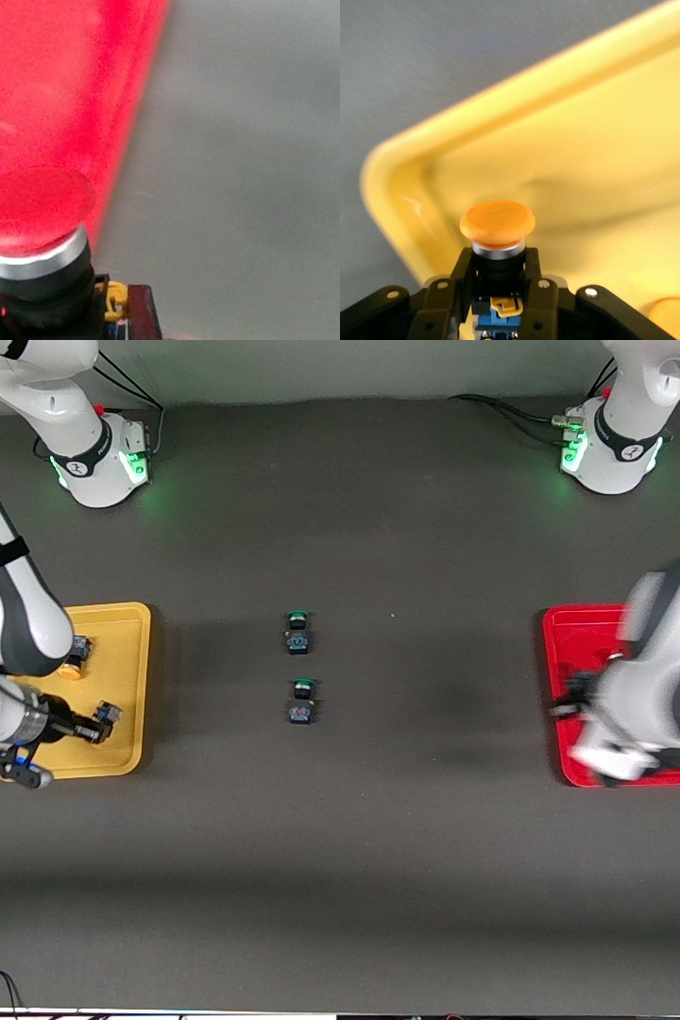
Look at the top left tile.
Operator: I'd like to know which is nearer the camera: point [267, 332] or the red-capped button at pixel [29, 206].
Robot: The red-capped button at pixel [29, 206]
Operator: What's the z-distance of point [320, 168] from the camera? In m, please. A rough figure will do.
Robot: 0.38 metres
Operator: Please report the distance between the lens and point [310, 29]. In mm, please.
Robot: 331 millimetres
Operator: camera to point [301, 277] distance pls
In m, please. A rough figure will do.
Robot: 0.43 metres
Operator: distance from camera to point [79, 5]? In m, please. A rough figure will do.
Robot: 0.32 metres
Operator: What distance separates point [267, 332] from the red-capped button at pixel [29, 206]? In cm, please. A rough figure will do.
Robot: 38 centimetres
